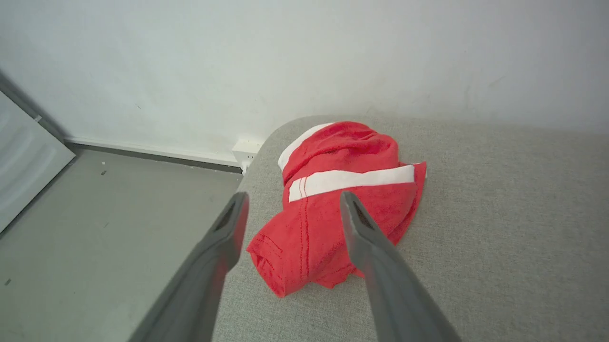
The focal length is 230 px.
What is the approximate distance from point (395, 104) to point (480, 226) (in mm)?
296

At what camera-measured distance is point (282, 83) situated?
1.627ft

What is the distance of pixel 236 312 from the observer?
0.709ft

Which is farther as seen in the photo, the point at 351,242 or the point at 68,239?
the point at 68,239

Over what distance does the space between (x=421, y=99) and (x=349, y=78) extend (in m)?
0.136

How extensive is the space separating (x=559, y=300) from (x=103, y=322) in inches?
34.88

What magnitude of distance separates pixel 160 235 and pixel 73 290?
283mm

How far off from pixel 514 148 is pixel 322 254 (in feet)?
0.914

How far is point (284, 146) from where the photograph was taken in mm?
377

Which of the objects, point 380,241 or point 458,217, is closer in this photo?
point 380,241

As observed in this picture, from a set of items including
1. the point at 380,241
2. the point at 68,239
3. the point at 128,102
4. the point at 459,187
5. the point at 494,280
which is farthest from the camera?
the point at 68,239

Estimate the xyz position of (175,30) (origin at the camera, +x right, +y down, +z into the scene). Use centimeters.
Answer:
(-26.0, -27.5, 47.0)

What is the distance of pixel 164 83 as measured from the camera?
60.0cm

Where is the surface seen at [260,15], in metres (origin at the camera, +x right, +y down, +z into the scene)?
(-0.074, -0.258, 0.402)

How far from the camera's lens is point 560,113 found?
366 millimetres

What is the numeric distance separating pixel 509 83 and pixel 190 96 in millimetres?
669

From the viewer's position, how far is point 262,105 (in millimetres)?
561

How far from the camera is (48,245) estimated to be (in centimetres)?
80.2

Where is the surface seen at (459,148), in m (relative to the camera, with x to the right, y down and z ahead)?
(0.196, -0.021, 0.294)

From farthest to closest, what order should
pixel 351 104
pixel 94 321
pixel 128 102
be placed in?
pixel 128 102, pixel 94 321, pixel 351 104

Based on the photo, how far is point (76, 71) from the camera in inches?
26.11

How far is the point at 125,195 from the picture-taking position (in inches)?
35.14

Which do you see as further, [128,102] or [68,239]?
[68,239]
